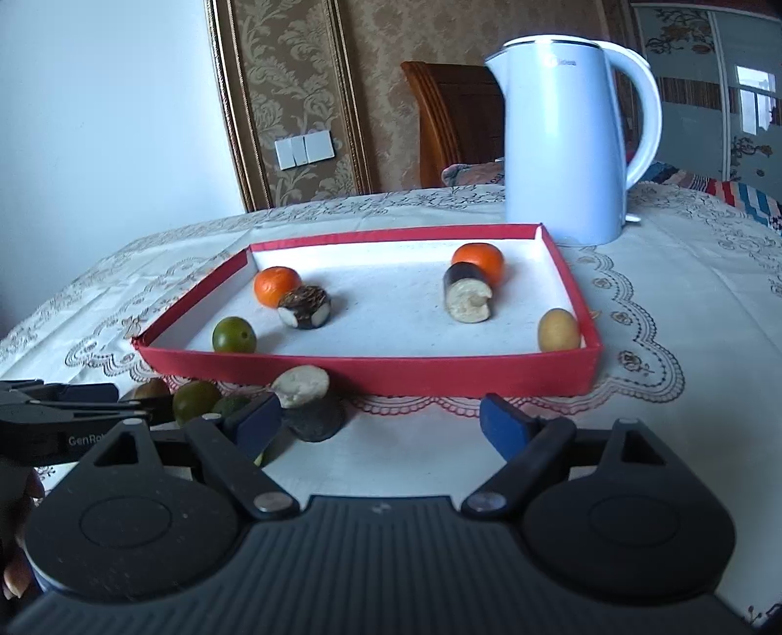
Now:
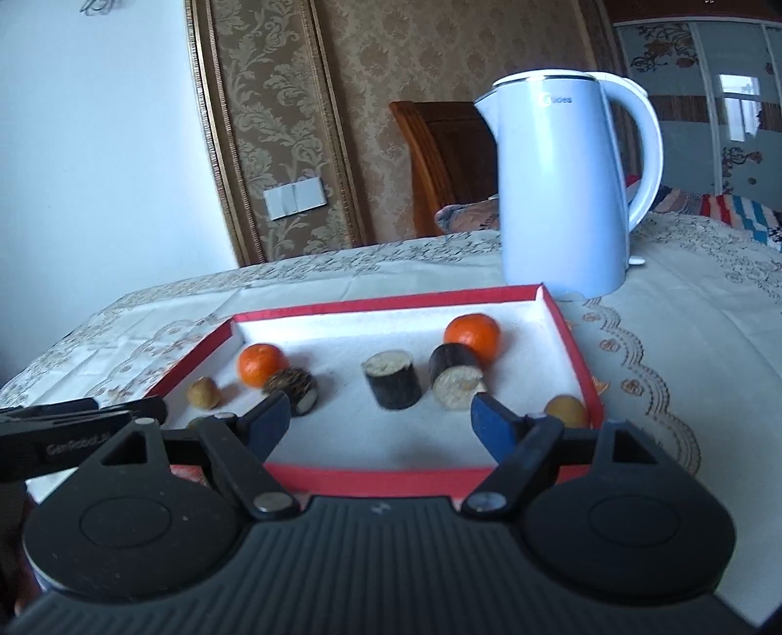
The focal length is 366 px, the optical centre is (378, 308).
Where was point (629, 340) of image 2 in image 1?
[620, 280]
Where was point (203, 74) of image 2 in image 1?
[218, 27]
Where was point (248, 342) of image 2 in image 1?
[263, 268]
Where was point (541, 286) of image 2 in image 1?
[541, 226]
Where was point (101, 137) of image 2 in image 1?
[114, 89]
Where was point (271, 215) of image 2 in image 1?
[281, 165]
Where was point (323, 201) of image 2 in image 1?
[332, 154]
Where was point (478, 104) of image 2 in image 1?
[488, 62]
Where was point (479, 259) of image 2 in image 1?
[483, 208]
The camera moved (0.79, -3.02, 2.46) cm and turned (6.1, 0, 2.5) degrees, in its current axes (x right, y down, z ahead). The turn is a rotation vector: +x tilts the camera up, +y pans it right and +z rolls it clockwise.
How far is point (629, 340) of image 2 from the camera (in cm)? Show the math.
In image 1: (620, 280)
Lens distortion: too large to triangulate
Depth by eye ≈ 24.4 cm
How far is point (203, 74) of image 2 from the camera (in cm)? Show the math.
In image 1: (218, 27)
Lens distortion: too large to triangulate
Depth by eye ≈ 76.7 cm
